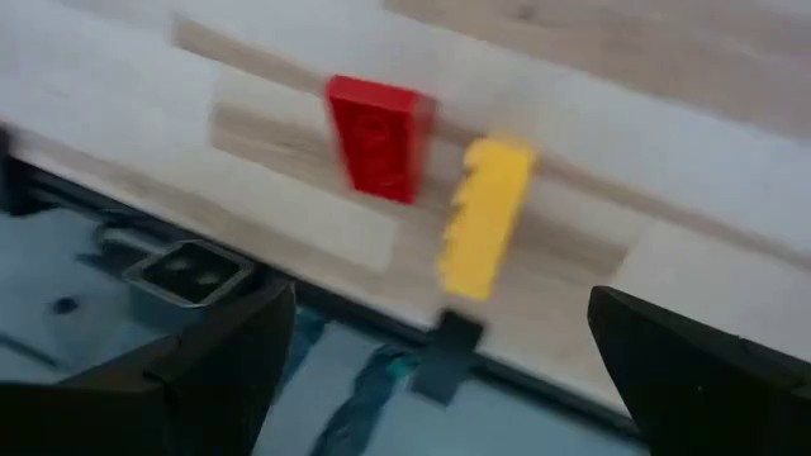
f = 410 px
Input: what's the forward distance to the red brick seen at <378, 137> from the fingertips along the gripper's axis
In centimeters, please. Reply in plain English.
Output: In the pointing direction, the distance still to close between the jaws and the red brick seen at <378, 137> is 5.9 cm.
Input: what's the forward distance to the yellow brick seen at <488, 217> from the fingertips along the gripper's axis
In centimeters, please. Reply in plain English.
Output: In the pointing direction, the distance still to close between the jaws and the yellow brick seen at <488, 217> is 5.4 cm.
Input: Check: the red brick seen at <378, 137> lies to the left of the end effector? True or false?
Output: True.
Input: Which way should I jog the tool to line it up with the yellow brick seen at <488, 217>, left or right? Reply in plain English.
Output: Horizontally, the yellow brick seen at <488, 217> is offset from the gripper to the right.
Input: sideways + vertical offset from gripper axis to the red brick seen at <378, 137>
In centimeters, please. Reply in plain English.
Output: The sideways and vertical offset from the gripper's axis to the red brick seen at <378, 137> is 2.1 cm to the left and 3.4 cm up.
